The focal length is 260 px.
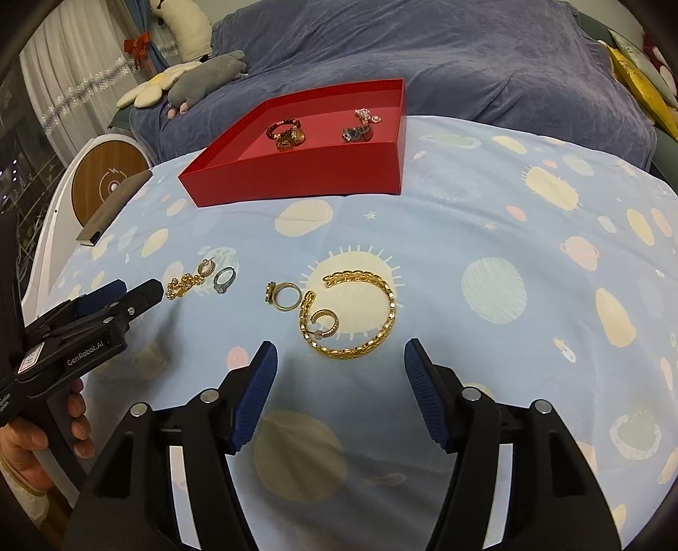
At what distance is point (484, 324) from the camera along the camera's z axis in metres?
0.132

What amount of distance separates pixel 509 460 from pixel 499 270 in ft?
0.385

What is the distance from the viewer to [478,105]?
53.3 cm

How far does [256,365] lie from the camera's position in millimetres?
95

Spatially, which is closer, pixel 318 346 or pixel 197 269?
pixel 318 346

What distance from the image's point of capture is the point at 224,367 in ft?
0.490

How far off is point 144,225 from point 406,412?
0.392 metres

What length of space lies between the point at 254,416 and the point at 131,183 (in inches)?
23.88

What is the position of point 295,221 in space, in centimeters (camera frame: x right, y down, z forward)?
(-3.7, -4.5, 21.6)

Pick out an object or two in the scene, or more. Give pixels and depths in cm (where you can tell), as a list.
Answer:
- red-stone ring (284, 296)
- red tray (296, 178): 21.7 cm
- silver ring (224, 280)
- gold cuff bracelet (351, 314)
- gold chain (184, 285)
- small hoop earring (324, 323)

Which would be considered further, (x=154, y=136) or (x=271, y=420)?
(x=154, y=136)

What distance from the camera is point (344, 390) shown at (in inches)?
5.08

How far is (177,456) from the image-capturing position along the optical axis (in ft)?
0.373

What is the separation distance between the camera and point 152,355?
0.164 meters

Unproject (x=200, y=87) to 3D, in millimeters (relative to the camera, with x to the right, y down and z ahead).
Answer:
(-620, -837, 813)

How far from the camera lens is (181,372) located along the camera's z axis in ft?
0.499

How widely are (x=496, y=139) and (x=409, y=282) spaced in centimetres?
24.1

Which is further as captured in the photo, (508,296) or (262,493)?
(508,296)
